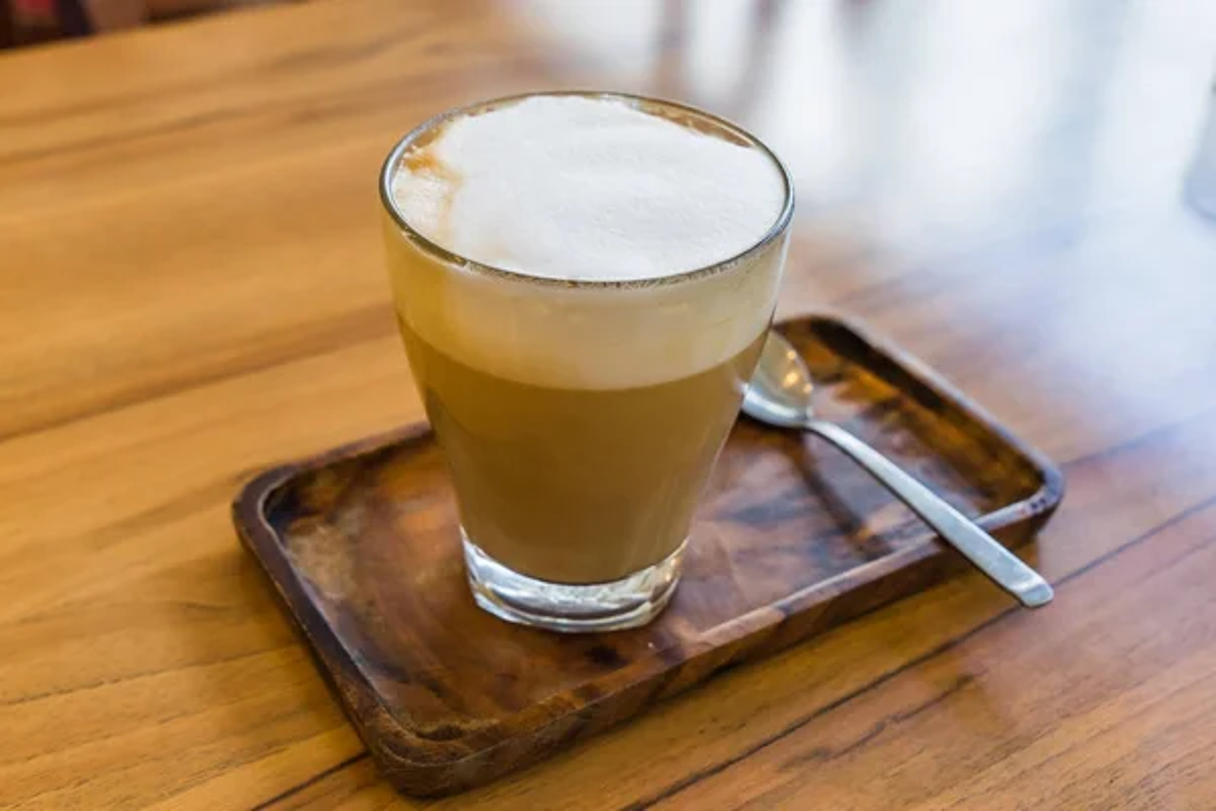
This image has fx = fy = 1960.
- est. length of the glass base: 2 in
- est. length of the glass of latte seen at (582, 333): 5 in
- the glass rim overall length: 3 in
- the glass of latte seen at (582, 333) width estimate: 3 in
- real distance the glass base seen at (570, 599) to the glass rim seen at (586, 284): 4 in
- grip width for the milk foam seen at (586, 232): 3 in
- the glass rim or the wooden tray seen at (720, 609) farther away: the wooden tray
